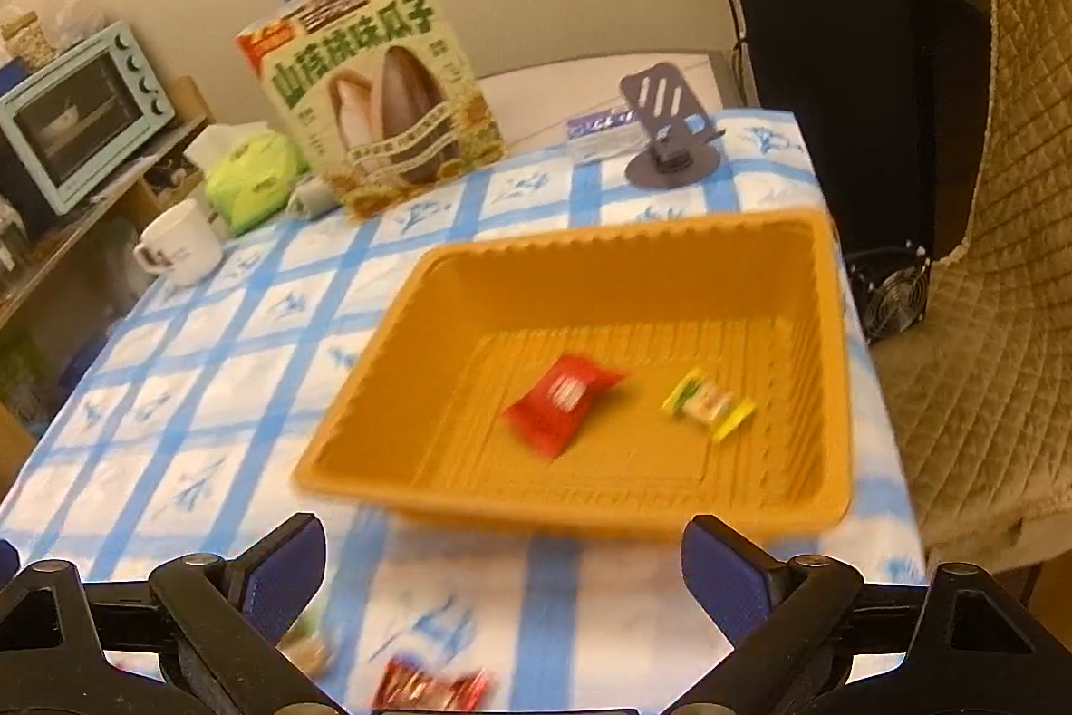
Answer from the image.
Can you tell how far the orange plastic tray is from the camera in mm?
Approximately 406 mm

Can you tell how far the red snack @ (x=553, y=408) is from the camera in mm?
Approximately 389 mm

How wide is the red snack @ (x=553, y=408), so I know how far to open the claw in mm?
Approximately 33 mm

